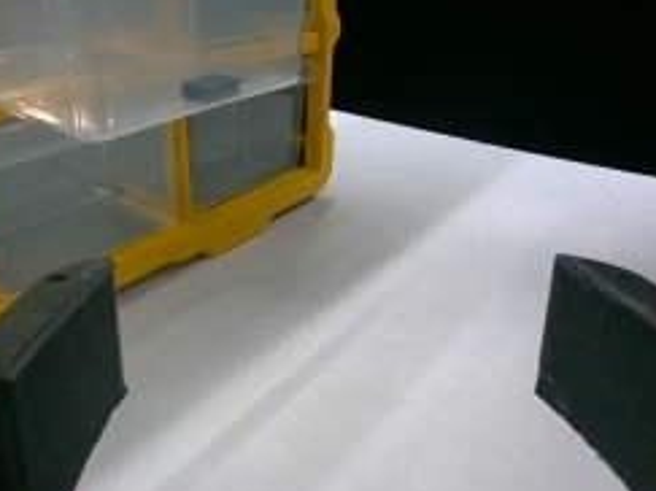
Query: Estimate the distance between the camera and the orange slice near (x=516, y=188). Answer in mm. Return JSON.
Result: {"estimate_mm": null}
